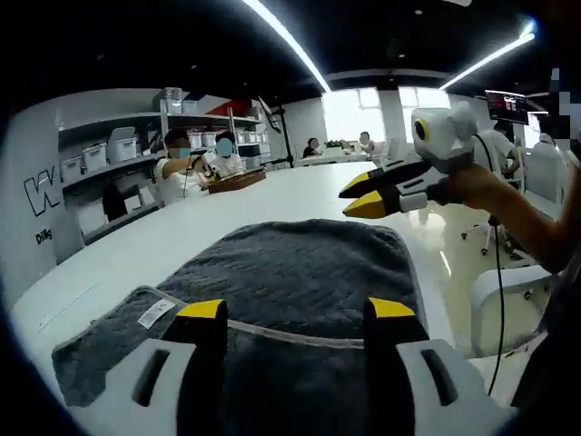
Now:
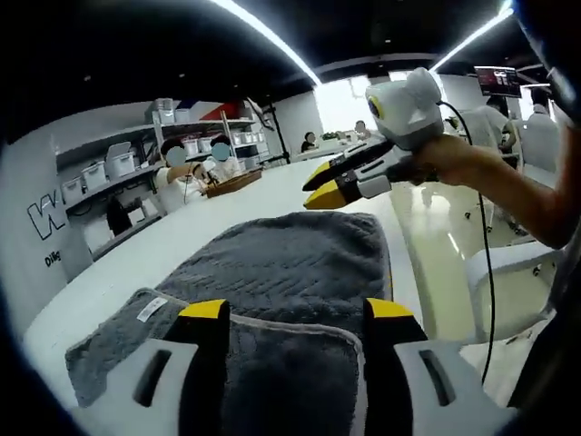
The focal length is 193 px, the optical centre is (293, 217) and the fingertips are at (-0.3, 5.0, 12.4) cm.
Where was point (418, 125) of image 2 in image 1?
[456, 152]
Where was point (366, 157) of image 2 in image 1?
[405, 173]
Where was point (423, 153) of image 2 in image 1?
[458, 177]
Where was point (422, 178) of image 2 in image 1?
[448, 199]
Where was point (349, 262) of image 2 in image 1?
[380, 276]
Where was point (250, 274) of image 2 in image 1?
[272, 282]
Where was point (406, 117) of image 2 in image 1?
[448, 143]
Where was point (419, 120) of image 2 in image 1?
[459, 148]
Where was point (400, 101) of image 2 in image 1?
[445, 128]
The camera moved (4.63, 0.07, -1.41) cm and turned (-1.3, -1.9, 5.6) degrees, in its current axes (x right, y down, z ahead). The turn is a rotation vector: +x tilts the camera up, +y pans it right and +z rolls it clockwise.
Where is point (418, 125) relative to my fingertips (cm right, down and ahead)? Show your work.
In image 1: (456, 152)
Lens distortion: too large to triangulate
Estimated depth ~ 13.6 cm
Right of the camera ~ 11.6 cm
Down from the camera ~ -8.6 cm
From the fingertips = (right, down, depth) - fingertips = (11.6, -8.6, 13.6) - (-0.3, 5.0, 12.4) = (11.9, -13.6, 1.2) cm
If I closed now, would that point be between the fingertips? no
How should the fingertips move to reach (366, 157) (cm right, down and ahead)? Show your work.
In image 1: (405, 173)
Lens distortion: too large to triangulate
Estimated depth ~ 22.1 cm
Right of the camera ~ 9.1 cm
Down from the camera ~ -7.6 cm
From the fingertips = (right, down, depth) - fingertips = (9.1, -7.6, 22.1) - (-0.3, 5.0, 12.4) = (9.4, -12.6, 9.7) cm
If I closed now, would that point be between the fingertips? no
